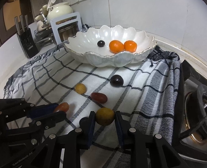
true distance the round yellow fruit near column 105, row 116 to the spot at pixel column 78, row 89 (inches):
3.5
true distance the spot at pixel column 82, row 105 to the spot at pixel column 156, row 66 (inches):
8.3
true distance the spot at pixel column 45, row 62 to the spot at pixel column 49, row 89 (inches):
7.3
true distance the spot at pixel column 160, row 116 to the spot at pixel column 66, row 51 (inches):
15.7
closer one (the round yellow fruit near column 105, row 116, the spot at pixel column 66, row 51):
round yellow fruit near column 105, row 116
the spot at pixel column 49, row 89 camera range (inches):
8.0
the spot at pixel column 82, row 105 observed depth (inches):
6.5
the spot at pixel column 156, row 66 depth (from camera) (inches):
8.1
